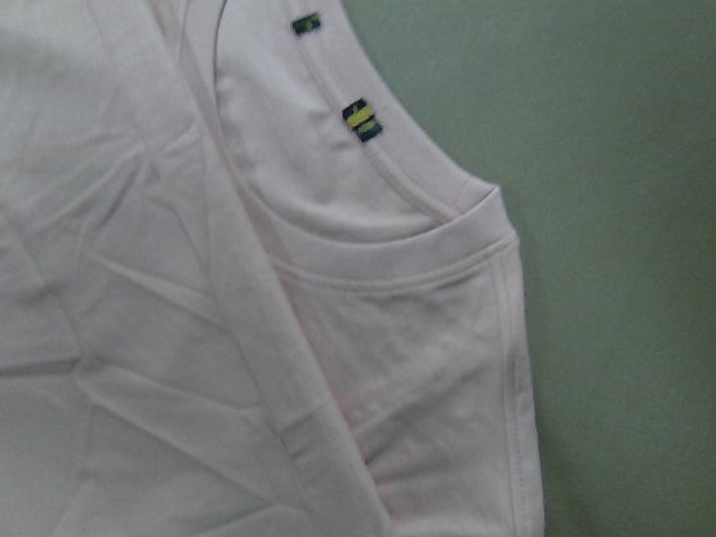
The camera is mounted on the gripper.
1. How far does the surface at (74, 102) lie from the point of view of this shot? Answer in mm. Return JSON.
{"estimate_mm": 273}
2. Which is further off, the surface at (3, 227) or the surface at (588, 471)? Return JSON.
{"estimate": "surface at (3, 227)"}
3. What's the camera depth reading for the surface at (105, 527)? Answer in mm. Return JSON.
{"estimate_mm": 253}
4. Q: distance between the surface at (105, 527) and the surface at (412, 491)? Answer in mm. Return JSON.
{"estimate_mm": 133}
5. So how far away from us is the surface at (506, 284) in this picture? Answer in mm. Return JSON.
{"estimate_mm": 243}
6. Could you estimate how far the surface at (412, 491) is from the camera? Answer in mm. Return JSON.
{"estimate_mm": 240}
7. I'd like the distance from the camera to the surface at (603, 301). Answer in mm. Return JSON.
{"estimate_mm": 239}
